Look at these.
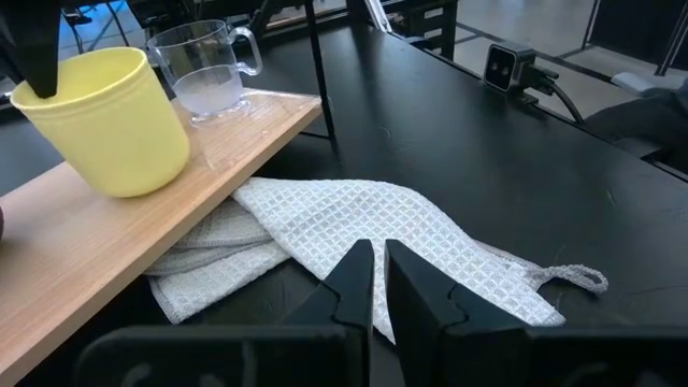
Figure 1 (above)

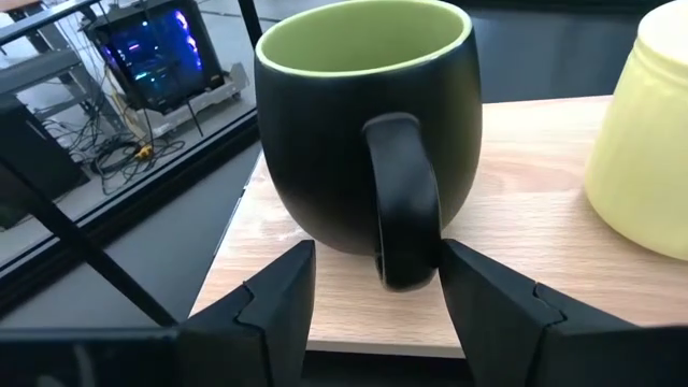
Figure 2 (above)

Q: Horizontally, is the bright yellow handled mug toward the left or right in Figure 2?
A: Right.
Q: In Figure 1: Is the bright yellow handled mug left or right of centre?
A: Left.
